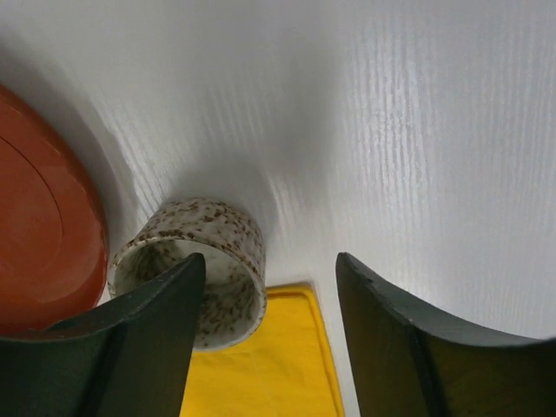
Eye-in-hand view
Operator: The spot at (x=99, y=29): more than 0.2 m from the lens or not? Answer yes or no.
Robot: No
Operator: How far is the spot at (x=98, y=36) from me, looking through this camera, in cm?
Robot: About 13.4 cm
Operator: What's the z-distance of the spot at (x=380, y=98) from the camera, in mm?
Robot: About 142 mm
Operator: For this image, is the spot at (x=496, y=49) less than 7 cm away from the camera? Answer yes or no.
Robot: No
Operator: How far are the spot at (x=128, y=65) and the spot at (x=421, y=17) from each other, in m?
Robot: About 0.117 m
